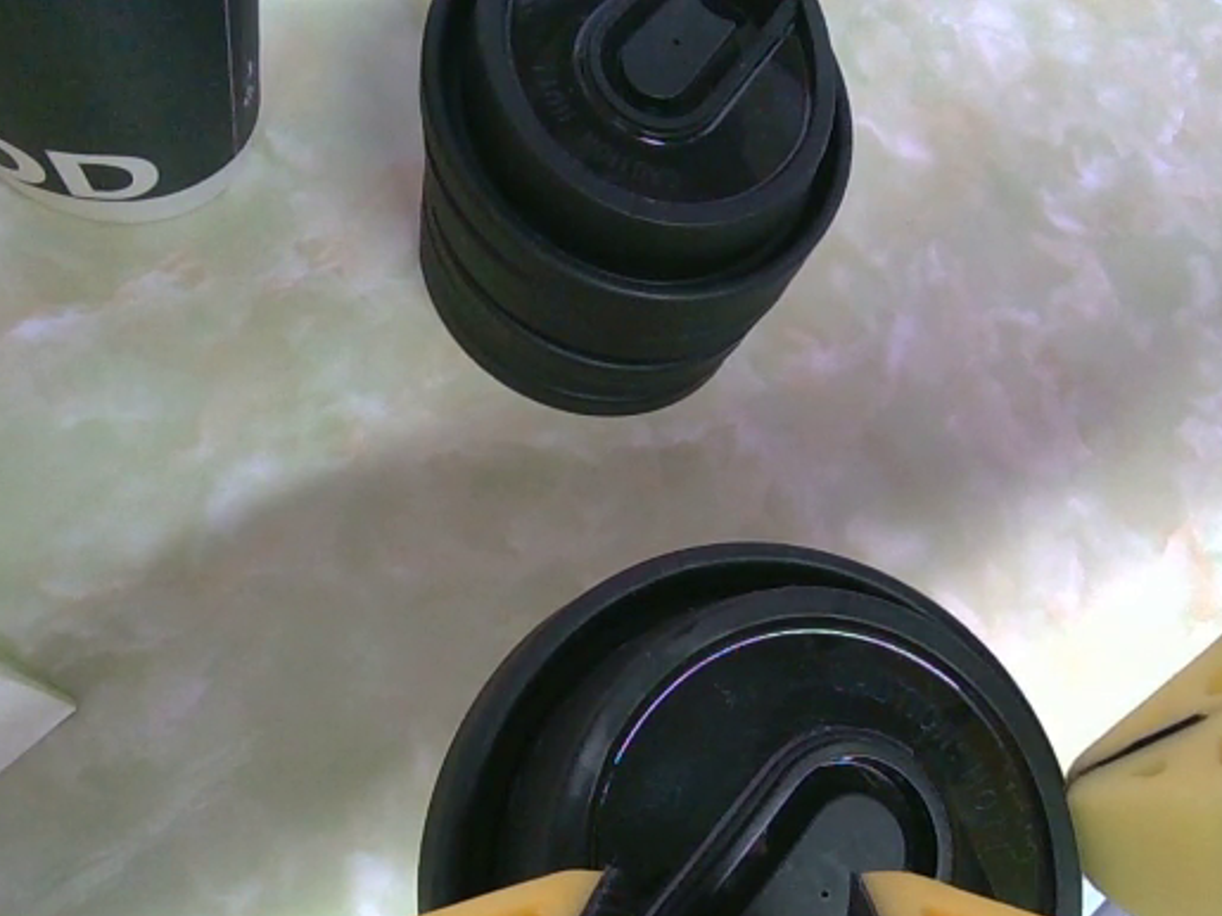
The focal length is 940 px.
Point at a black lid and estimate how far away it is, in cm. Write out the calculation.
Position in the image: (656, 129)
Edge pixels: (480, 137), (829, 137)
Span in the image = 829 - 480 = 349 px
True span ≈ 6.8 cm
Distance = focal length · true span / span in the image = 940 · 6.8 / 349 = 18.3 cm
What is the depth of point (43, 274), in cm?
20.8
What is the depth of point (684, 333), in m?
0.200
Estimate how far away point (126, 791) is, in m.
0.192
